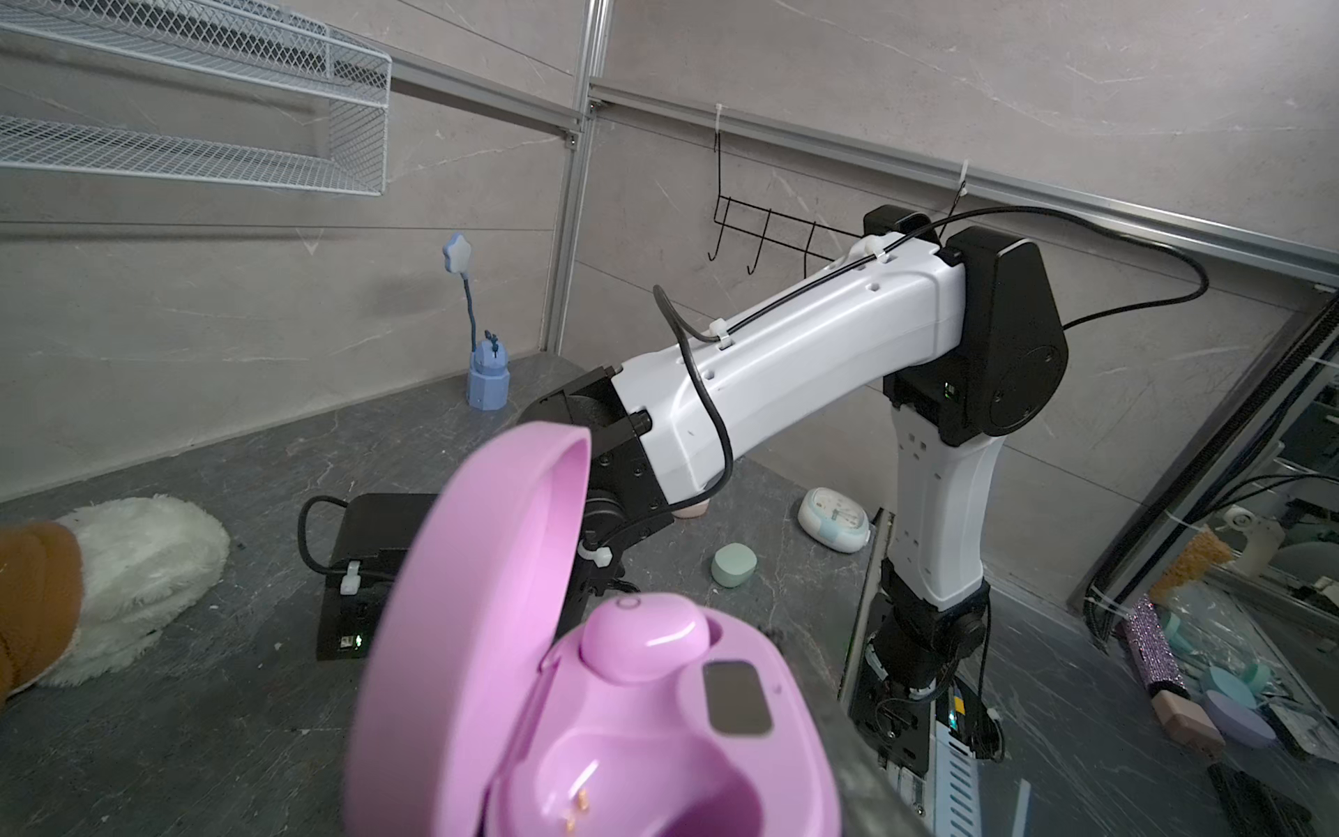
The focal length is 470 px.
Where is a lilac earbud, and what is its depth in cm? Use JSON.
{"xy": [648, 632], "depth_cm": 7.4}
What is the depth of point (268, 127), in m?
0.509
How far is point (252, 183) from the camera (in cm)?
42.1
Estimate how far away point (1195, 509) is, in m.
0.575
